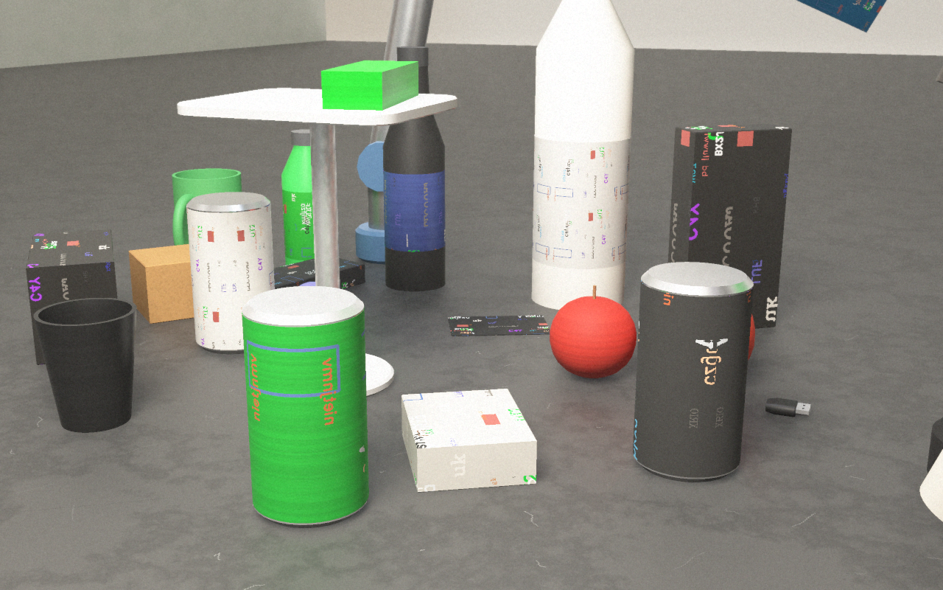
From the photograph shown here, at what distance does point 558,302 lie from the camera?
39.33 inches

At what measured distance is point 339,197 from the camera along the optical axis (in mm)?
1530

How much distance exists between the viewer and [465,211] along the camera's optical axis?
1437mm

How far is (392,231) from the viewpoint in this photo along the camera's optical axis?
1050 mm

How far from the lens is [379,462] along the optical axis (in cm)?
68.0

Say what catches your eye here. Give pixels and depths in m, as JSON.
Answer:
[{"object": "plug", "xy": [787, 407], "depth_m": 0.750}, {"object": "cup", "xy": [90, 361], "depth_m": 0.704}]

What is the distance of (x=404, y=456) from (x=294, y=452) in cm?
12.2

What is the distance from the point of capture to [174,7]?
4.700 meters

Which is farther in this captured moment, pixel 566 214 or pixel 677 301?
pixel 566 214

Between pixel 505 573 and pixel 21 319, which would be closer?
pixel 505 573

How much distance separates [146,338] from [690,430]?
0.491m

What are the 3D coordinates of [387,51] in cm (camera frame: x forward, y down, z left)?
(112.0, -25.1, 8.7)

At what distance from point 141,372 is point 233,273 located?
4.08 inches

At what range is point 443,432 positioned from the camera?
65.1cm

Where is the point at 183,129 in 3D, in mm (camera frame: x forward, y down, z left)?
(2244, -342, 597)

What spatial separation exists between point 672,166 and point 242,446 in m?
1.241

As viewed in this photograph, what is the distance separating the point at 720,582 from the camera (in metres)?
0.543

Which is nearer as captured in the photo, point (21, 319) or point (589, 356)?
point (589, 356)
